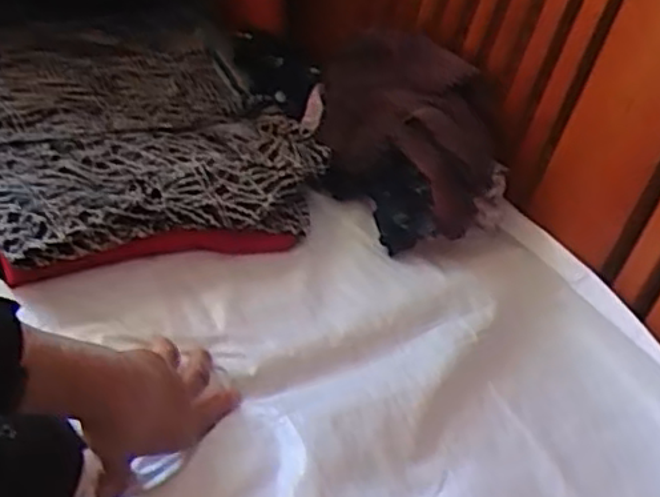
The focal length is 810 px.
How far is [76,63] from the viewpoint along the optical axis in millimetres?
944

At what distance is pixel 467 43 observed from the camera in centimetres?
89.7

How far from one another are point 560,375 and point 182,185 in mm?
378

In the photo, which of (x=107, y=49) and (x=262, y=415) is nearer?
(x=262, y=415)

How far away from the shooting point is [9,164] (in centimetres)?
77.5

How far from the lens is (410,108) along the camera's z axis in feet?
2.69

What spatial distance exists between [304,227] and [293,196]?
1.28 inches

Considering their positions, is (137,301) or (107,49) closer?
(137,301)

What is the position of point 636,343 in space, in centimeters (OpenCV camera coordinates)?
(26.5, 8.2, 70.8)

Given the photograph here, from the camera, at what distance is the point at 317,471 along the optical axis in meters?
0.61

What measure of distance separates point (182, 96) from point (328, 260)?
10.98 inches

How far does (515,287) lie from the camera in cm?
76.9

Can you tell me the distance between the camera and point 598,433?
0.67 m

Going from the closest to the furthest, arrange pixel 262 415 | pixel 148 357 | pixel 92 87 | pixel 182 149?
pixel 148 357, pixel 262 415, pixel 182 149, pixel 92 87

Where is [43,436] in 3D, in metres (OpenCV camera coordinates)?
(-0.194, 0.127, 0.548)

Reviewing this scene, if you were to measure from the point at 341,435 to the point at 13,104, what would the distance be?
524 mm

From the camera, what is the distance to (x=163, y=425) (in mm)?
588

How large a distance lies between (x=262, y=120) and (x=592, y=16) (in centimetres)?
37.1

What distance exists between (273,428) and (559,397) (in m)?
0.24

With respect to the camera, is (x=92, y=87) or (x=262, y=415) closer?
(x=262, y=415)

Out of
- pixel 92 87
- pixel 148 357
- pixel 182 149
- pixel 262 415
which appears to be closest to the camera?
pixel 148 357

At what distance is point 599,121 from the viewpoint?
0.76 m

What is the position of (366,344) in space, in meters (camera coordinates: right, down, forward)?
(0.031, 0.082, 0.701)
